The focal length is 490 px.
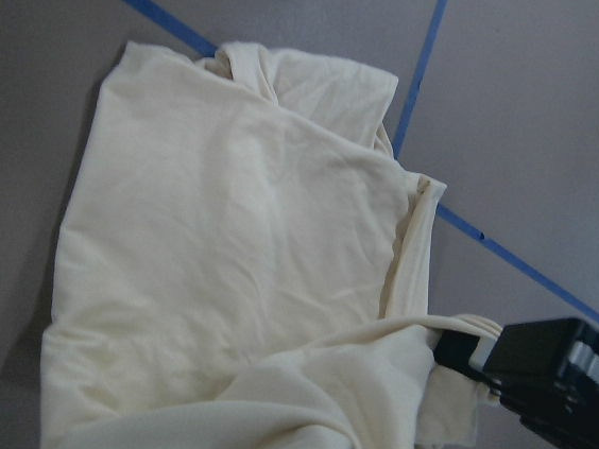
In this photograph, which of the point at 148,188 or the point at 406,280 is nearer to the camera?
the point at 148,188

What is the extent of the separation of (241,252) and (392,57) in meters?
0.20

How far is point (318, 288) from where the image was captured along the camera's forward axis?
0.34 metres

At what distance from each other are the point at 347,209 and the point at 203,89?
5.24 inches

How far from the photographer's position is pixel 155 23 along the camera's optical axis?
0.29 metres

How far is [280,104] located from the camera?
321 millimetres

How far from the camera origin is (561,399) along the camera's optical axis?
234 millimetres

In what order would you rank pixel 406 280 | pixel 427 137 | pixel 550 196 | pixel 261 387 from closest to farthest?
1. pixel 261 387
2. pixel 406 280
3. pixel 427 137
4. pixel 550 196

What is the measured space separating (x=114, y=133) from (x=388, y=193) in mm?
200

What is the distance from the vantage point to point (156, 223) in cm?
27.4

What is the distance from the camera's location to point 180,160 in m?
0.28

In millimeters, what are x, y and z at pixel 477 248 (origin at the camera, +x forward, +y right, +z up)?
(447, 162, -22)

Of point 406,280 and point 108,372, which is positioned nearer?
point 108,372

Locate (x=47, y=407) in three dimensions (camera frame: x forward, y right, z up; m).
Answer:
(0.241, -0.122, -0.088)

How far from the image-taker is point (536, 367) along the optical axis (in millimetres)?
227

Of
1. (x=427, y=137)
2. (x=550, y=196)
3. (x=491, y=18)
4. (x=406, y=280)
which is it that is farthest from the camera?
(x=550, y=196)

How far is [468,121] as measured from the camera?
43.9 cm

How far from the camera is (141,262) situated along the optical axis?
0.889ft

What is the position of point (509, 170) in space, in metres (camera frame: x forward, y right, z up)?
(0.471, 0.201, 0.052)

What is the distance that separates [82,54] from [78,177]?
6.8 centimetres

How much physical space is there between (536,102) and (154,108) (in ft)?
1.30

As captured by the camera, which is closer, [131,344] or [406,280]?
[131,344]

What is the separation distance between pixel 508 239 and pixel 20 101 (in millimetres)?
413
